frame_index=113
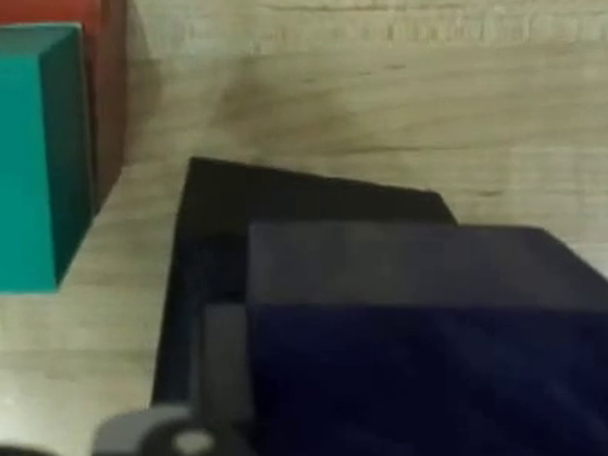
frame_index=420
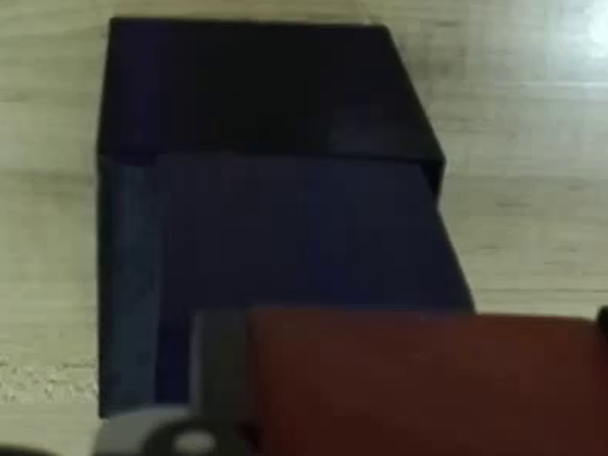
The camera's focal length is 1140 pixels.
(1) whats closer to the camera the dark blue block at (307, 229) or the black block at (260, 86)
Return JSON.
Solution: {"answer": "dark blue block"}
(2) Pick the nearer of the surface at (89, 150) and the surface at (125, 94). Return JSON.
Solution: {"answer": "surface at (125, 94)"}
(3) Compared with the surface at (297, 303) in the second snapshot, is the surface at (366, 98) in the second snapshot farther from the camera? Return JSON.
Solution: {"answer": true}
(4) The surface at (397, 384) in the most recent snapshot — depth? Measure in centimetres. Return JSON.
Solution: {"answer_cm": 14.5}
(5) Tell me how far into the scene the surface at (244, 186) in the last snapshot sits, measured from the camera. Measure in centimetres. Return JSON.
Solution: {"answer_cm": 20.6}
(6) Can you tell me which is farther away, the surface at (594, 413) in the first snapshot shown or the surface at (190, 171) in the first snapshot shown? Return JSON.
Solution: {"answer": "surface at (190, 171) in the first snapshot shown"}
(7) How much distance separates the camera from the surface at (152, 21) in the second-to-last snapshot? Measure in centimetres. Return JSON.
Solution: {"answer_cm": 28.7}
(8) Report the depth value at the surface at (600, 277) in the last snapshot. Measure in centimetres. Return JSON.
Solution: {"answer_cm": 32.0}
